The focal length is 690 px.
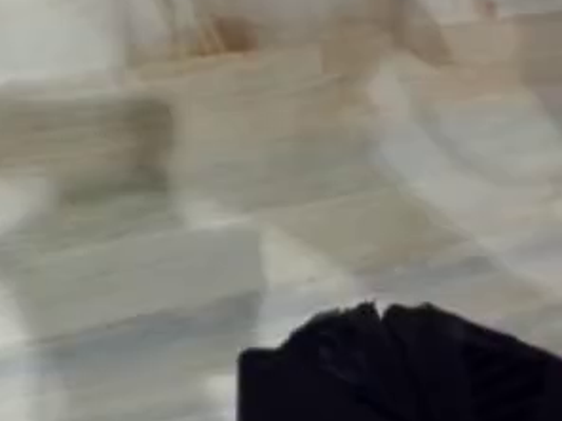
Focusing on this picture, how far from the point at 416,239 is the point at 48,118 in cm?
23.7

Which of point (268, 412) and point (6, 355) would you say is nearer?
point (268, 412)

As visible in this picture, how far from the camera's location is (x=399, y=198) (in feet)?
1.46

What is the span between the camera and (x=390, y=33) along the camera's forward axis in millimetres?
436

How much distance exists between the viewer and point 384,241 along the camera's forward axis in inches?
17.43

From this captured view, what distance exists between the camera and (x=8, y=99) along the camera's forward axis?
0.36 m

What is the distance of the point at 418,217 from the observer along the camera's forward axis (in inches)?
17.73

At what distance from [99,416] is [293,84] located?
224 mm

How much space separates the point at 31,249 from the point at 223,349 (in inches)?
4.97

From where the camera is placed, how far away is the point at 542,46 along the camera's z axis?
47.7 cm

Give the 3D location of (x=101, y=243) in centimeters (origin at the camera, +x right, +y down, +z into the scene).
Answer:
(-10.0, 1.8, 38.0)

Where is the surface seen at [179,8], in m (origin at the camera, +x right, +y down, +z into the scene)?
(-0.057, -0.111, 0.389)

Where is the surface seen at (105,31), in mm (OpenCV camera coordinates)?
(-95, -96, 375)

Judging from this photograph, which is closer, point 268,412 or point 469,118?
point 268,412

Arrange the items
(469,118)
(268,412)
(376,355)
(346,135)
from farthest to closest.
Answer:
1. (469,118)
2. (346,135)
3. (376,355)
4. (268,412)

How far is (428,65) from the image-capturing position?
17.61 inches

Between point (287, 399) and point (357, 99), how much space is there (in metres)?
0.30

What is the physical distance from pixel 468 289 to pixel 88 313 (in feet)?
0.81

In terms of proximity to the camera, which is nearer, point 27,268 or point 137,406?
point 27,268

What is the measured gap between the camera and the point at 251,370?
0.16 m

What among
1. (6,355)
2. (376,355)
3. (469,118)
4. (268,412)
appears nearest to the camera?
(268,412)

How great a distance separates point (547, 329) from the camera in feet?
1.61

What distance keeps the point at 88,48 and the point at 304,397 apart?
0.28 meters
